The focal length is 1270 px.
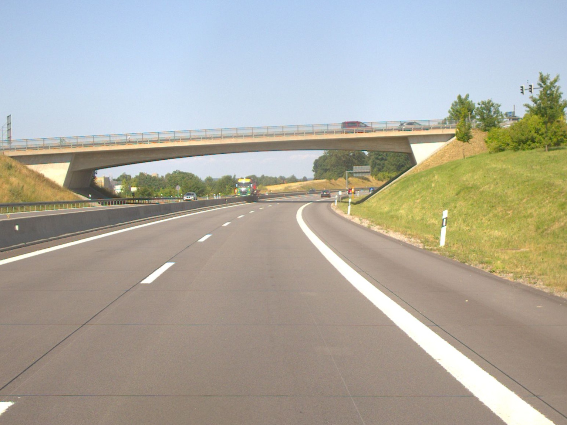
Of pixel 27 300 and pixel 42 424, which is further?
pixel 27 300

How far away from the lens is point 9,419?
834 cm

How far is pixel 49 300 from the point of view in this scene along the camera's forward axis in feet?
55.7

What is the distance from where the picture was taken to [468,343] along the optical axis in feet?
41.4

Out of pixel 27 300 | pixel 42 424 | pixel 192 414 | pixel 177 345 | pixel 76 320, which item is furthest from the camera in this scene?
pixel 27 300

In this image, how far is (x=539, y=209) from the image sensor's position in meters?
48.8

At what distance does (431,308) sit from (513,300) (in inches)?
68.1

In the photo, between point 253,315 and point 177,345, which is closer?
point 177,345

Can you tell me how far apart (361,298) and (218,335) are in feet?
15.7

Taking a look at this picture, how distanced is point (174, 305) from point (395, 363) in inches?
232

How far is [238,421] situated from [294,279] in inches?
508

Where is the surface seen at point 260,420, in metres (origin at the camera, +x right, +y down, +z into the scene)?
(-0.15, 1.37, 8.41)

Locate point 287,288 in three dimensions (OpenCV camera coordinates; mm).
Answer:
(55, 1150, 19246)

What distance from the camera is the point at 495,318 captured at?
15.2 meters

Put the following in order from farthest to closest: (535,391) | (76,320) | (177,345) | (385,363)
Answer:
(76,320) > (177,345) > (385,363) > (535,391)

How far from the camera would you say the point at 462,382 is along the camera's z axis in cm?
1015

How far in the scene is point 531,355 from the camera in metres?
11.8

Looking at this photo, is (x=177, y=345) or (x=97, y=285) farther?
(x=97, y=285)

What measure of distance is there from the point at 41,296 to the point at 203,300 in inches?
91.7

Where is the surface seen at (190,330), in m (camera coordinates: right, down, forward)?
(-1.01, 1.27, 13.75)

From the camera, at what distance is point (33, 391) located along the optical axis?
9405 millimetres

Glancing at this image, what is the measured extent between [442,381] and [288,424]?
7.69ft

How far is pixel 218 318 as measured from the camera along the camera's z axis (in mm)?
14867
